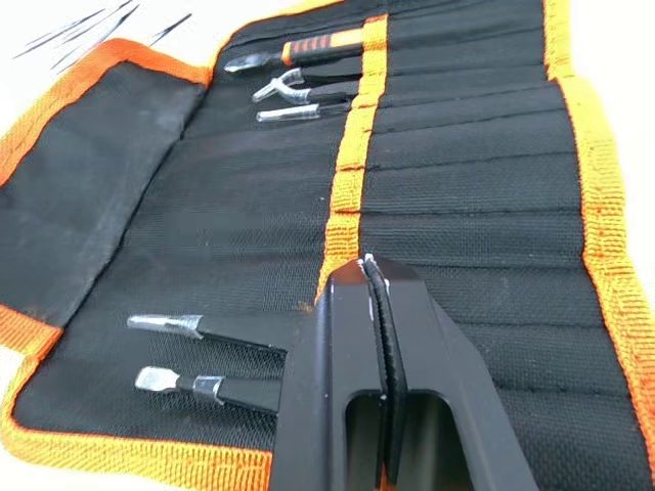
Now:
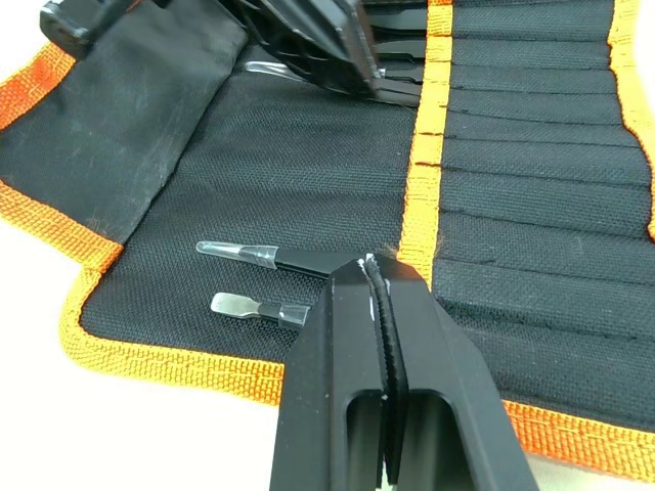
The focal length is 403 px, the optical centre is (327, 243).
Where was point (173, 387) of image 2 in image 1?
[92, 478]
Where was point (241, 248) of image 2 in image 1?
[168, 318]
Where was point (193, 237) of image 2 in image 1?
[128, 313]
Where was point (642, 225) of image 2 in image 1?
[577, 253]
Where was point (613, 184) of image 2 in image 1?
[544, 211]
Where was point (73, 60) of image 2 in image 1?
[20, 156]
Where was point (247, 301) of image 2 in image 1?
[168, 374]
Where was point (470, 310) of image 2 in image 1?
hidden
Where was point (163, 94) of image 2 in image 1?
[107, 172]
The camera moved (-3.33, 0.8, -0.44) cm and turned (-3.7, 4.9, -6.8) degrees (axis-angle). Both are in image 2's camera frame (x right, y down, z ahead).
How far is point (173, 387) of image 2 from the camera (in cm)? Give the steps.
Match in image 1: (92, 478)
Lens distortion: small
Corrected for the turn = (92, 478) rotated by (3.7, -4.9, 6.8) degrees = (26, 425)
Shift in x = 26 - 173 = -147 px
Pixels from centre = 26 - 327 = -301 px
Depth = (focal length × move right - pixels from centre × move ahead) / shift = (403 × (-3.33) - (-301) × (-0.44)) / (-147) = (-1341.99 - 132.44) / (-147) = -1474.43 / (-147) = 10.0 cm
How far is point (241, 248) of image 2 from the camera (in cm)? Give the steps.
Match in image 1: (168, 318)
Lens distortion: small
Corrected for the turn = (168, 318) rotated by (3.7, -4.9, 6.8) degrees = (122, 272)
Shift in x = 122 - 241 = -119 px
Pixels from centre = 122 - 327 = -205 px
Depth = (focal length × move right - pixels from centre × move ahead) / shift = (403 × (-3.33) - (-205) × (-0.44)) / (-119) = (-1341.99 - 90.2) / (-119) = -1432.19 / (-119) = 12.0 cm
